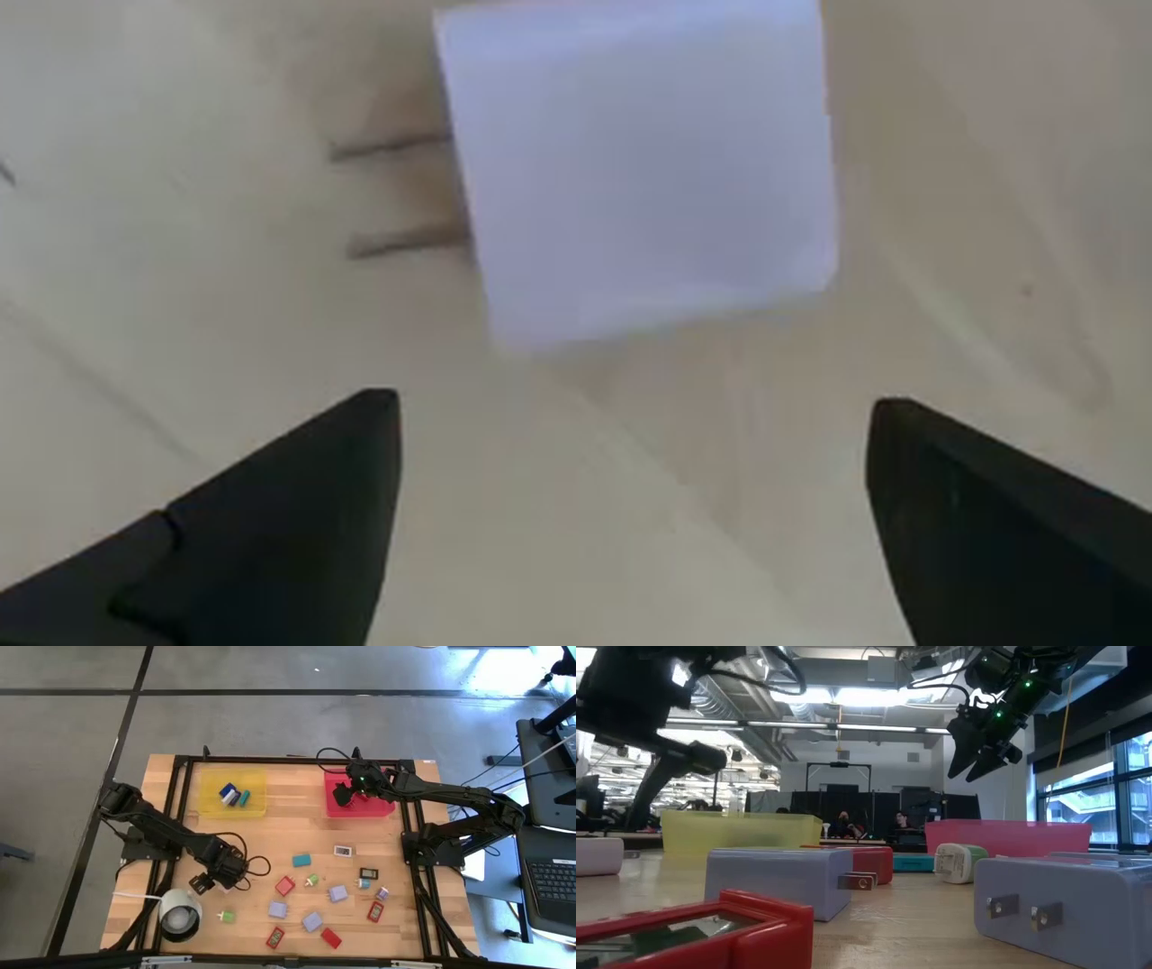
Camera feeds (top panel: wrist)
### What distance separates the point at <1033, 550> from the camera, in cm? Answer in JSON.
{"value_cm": 7.8}

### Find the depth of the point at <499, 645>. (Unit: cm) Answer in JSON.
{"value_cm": 16.2}

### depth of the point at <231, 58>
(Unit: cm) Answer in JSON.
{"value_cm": 12.6}

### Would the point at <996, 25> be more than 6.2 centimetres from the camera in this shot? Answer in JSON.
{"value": true}

